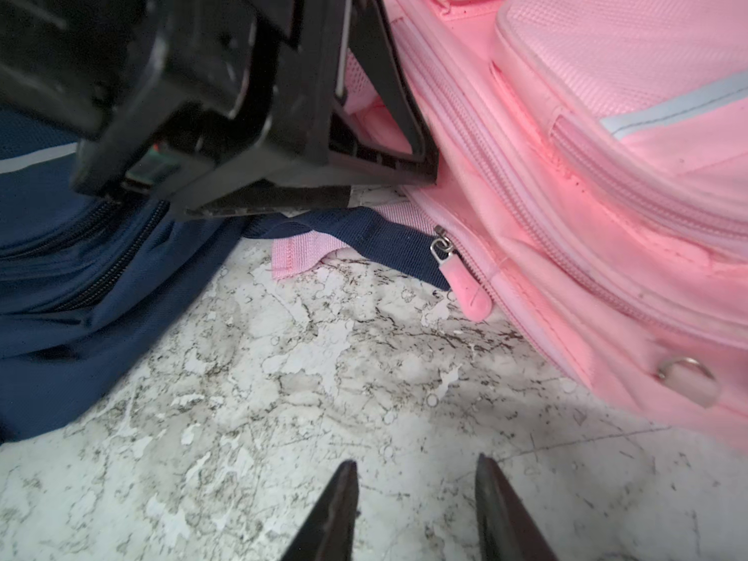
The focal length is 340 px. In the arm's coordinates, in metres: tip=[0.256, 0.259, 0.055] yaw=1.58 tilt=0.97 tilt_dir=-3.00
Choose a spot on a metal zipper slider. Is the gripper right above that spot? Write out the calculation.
Metal zipper slider: at (473, 300)
Spot straight below the gripper: (442, 486)
Offset right in the image: about 0.018 m
Offset up in the image: about 0.071 m
Image right, in the arm's axes = (cos(yaw), sin(yaw)) = (cos(1.58), sin(1.58)) = (-0.009, 1.000)
Image up, in the arm's axes = (-sin(yaw), cos(yaw)) = (-1.000, -0.009)
Move = offset right * image right + offset up * image up = 0.018 * (-0.009, 1.000) + 0.071 * (-1.000, -0.009) = (-0.071, 0.017) m
New position = tip + move = (0.256, 0.259) + (-0.071, 0.017) = (0.185, 0.276) m
Length of the move = sqrt((-0.071)^2 + 0.017^2) = 0.073 m
Lined up (within 0.02 m)? 0.073 >= 0.02, so no
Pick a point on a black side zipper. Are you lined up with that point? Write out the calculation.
Black side zipper: at (91, 295)
Spot straight below the gripper: (442, 486)
Offset right in the image: about -0.165 m
Offset up in the image: about 0.075 m
Image right, in the arm's axes = (cos(yaw), sin(yaw)) = (cos(1.58), sin(1.58)) = (-0.009, 1.000)
Image up, in the arm's axes = (-sin(yaw), cos(yaw)) = (-1.000, -0.009)
Move = offset right * image right + offset up * image up = -0.165 * (-0.009, 1.000) + 0.075 * (-1.000, -0.009) = (-0.074, -0.166) m
New position = tip + move = (0.256, 0.259) + (-0.074, -0.166) = (0.182, 0.093) m
Length of the move = sqrt((-0.074)^2 + (-0.166)^2) = 0.182 m
Lined up (within 0.02 m)? 0.182 >= 0.02, so no
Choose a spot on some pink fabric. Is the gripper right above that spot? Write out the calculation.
Pink fabric: at (297, 252)
Spot straight below the gripper: (442, 486)
Offset right in the image: about -0.080 m
Offset up in the image: about 0.109 m
Image right, in the arm's axes = (cos(yaw), sin(yaw)) = (cos(1.58), sin(1.58)) = (-0.009, 1.000)
Image up, in the arm's axes = (-sin(yaw), cos(yaw)) = (-1.000, -0.009)
Move = offset right * image right + offset up * image up = -0.080 * (-0.009, 1.000) + 0.109 * (-1.000, -0.009) = (-0.108, -0.081) m
New position = tip + move = (0.256, 0.259) + (-0.108, -0.081) = (0.148, 0.178) m
Length of the move = sqrt((-0.108)^2 + (-0.081)^2) = 0.135 m
Lined up (within 0.02 m)? 0.135 >= 0.02, so no
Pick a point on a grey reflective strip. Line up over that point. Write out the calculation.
Grey reflective strip: at (723, 92)
Spot straight below the gripper: (442, 486)
Offset right in the image: about 0.099 m
Offset up in the image: about 0.101 m
Image right, in the arm's axes = (cos(yaw), sin(yaw)) = (cos(1.58), sin(1.58)) = (-0.009, 1.000)
Image up, in the arm's axes = (-sin(yaw), cos(yaw)) = (-1.000, -0.009)
Move = offset right * image right + offset up * image up = 0.099 * (-0.009, 1.000) + 0.101 * (-1.000, -0.009) = (-0.102, 0.098) m
New position = tip + move = (0.256, 0.259) + (-0.102, 0.098) = (0.154, 0.357) m
Length of the move = sqrt((-0.102)^2 + 0.098^2) = 0.141 m
Lined up before the move (within 0.02 m)? 0.141 >= 0.02, so no
